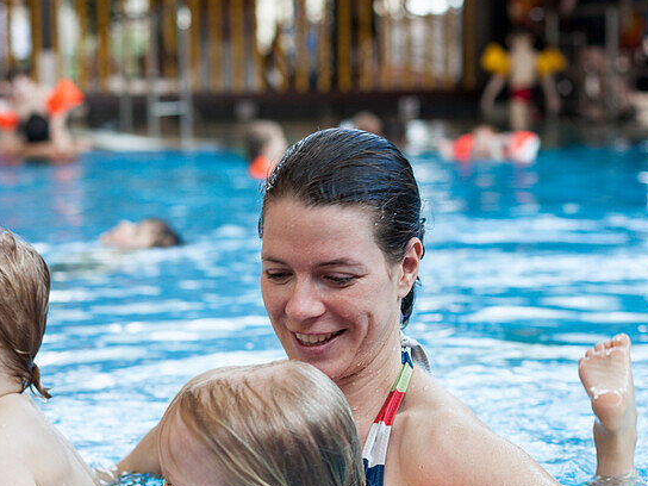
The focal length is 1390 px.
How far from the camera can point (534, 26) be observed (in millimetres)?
19835

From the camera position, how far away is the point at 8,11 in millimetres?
19823

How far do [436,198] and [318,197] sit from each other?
7.65 metres

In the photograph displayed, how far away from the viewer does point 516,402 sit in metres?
3.86

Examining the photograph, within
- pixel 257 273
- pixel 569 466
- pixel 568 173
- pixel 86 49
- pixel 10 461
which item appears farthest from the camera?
pixel 86 49

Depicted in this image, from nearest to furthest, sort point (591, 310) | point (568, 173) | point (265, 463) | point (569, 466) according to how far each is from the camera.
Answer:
point (265, 463), point (569, 466), point (591, 310), point (568, 173)

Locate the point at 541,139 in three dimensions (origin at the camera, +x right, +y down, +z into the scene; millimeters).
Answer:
(2328, -1102, 14854)

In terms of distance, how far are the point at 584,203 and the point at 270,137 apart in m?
2.75

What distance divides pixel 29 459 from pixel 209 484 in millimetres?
716

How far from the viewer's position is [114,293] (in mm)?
5832

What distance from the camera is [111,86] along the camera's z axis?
19.7 metres

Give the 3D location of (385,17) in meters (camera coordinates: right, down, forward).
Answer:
(0.92, -3.37, 20.85)

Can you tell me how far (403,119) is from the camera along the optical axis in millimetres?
18787

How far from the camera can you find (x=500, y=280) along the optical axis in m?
6.13

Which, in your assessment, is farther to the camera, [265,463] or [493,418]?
[493,418]

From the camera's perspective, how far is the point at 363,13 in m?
20.7

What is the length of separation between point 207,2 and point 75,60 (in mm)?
2123

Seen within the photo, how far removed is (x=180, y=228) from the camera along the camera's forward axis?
805 cm

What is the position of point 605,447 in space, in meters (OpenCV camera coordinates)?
(0.61, 0.44, 2.96)

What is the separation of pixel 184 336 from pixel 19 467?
2.40 meters

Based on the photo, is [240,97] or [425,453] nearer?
[425,453]

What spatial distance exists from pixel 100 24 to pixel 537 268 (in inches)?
547
